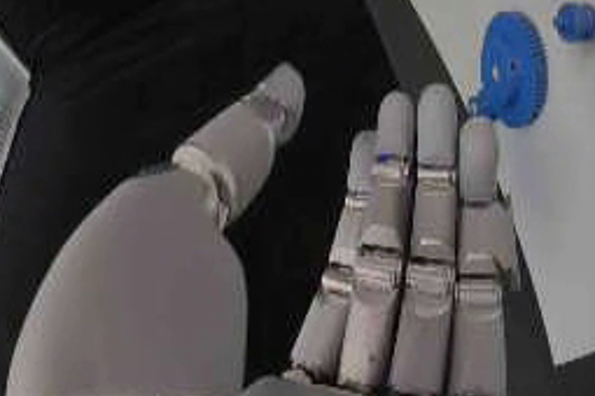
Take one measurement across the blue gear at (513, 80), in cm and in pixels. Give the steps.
Actual span ≈ 5.9 cm
Edges: (509, 127), (519, 13)
Span in pixels = √((519 − 509)² + (127 − 13)²) = 114 px
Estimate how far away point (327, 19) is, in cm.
92.6
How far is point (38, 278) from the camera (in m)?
0.95
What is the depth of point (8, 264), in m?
1.03
